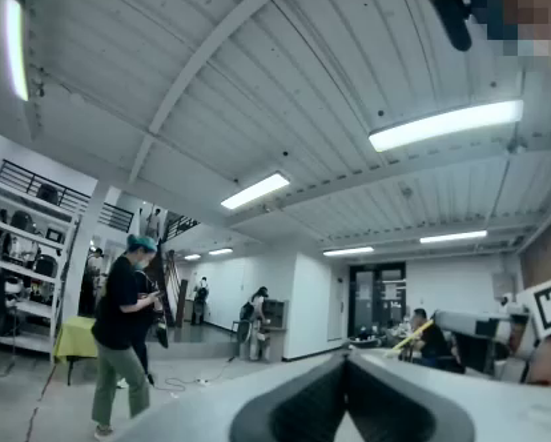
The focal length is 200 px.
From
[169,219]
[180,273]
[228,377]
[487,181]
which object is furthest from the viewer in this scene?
[169,219]

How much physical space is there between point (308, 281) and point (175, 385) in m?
3.355

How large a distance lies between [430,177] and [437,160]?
1.790 feet

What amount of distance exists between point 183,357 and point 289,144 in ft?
13.046

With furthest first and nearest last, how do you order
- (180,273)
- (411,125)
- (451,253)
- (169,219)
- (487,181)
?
1. (169,219)
2. (180,273)
3. (451,253)
4. (487,181)
5. (411,125)

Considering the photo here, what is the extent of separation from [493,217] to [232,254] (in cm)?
666.5

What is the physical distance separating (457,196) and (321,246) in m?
3.379

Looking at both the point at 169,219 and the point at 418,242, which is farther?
the point at 169,219

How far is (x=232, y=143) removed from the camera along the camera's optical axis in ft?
8.256

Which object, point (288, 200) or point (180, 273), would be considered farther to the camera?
point (180, 273)

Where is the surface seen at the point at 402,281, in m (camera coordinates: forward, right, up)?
(4.357, 3.284, -1.542)

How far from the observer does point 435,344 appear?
1.622 meters

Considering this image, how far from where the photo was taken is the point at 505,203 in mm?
1990

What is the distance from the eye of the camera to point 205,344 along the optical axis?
3.581 meters

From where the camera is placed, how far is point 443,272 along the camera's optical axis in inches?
149.56

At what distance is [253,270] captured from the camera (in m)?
5.324

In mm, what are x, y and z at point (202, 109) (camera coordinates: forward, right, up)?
(2110, -801, 1172)

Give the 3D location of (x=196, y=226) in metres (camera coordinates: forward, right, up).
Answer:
(5.662, -2.177, -0.126)

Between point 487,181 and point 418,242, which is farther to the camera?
point 418,242

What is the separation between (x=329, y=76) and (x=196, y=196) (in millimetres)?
3142

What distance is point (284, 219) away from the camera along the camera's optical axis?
14.080 ft

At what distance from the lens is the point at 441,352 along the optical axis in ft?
5.025

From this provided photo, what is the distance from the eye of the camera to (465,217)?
8.860ft
